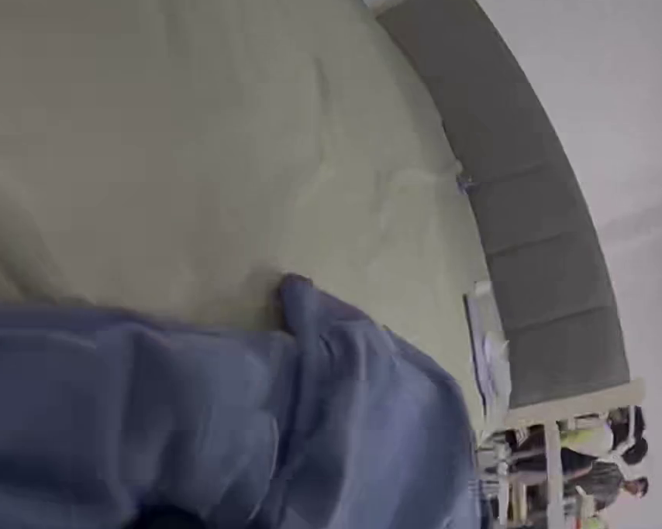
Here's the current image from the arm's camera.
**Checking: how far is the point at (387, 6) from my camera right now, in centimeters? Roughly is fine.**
122 cm

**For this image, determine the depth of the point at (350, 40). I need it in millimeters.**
619 mm

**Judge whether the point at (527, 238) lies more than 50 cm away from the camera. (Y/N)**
Y

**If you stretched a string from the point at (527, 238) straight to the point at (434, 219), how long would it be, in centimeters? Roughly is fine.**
43 cm

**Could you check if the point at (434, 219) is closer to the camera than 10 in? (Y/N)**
N

